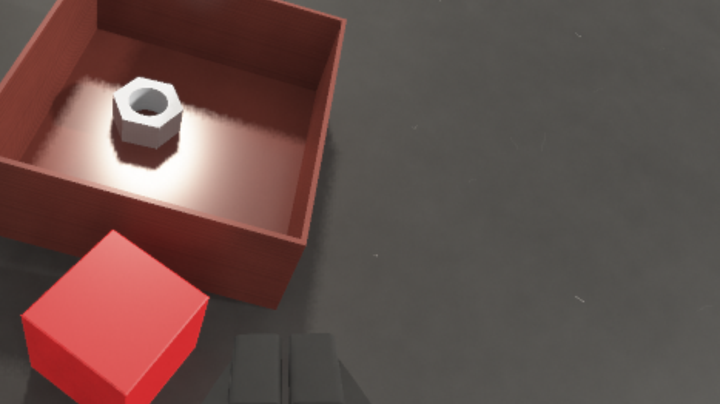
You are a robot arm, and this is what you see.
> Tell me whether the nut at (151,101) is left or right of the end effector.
left
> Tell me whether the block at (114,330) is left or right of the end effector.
left
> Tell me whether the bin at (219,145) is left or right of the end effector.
left
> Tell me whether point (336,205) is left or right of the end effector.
right
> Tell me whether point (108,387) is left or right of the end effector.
left
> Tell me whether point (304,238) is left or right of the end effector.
right
